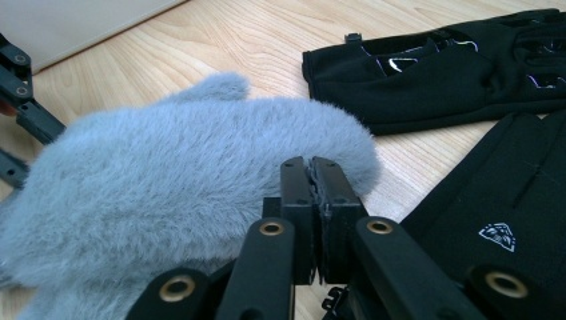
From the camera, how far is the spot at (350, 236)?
approximately 7.3 cm

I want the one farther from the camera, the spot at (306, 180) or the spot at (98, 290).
the spot at (98, 290)

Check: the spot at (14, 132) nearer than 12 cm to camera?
no

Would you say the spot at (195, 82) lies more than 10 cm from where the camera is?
yes

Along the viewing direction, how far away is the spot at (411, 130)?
approximately 18.3 cm

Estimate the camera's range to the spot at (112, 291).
approximately 11.8 cm

